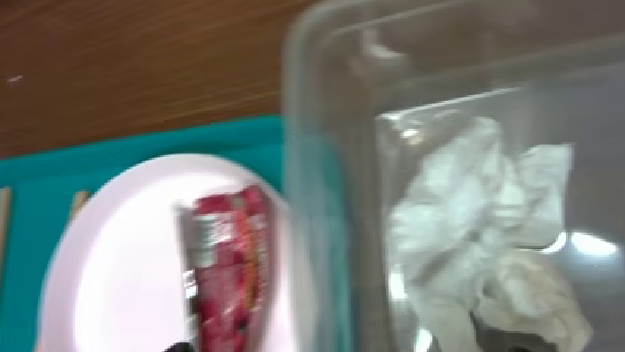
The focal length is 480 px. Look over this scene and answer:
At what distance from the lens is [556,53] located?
0.247 m

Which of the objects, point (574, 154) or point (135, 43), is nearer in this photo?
point (574, 154)

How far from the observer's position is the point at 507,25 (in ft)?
0.724

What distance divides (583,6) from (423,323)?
0.171 meters

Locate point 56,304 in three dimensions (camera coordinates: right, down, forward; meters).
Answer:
(-0.165, 0.083, 0.314)

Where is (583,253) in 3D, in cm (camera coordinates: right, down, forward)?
(13.8, 3.9, 23.1)

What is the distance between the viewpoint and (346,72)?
0.223 meters

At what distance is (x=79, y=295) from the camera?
0.319 meters

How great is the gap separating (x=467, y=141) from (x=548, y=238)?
0.067m

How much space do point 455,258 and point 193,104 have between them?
212mm

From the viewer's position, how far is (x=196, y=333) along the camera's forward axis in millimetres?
268

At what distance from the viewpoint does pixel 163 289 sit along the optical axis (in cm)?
30.9

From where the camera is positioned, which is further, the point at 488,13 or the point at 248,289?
the point at 248,289

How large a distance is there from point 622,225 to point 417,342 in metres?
0.120

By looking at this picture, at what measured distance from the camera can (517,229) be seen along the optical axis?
240 millimetres

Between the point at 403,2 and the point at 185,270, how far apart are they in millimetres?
193

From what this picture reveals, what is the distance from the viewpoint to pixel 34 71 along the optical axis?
414 millimetres

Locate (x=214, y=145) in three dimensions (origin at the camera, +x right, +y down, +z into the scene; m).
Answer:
(-0.064, -0.019, 0.320)

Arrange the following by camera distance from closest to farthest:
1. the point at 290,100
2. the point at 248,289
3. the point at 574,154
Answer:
1. the point at 290,100
2. the point at 574,154
3. the point at 248,289

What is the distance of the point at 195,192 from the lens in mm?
311

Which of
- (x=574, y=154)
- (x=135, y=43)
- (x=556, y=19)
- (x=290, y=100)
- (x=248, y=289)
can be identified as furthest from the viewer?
(x=135, y=43)

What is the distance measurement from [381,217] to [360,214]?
12 mm
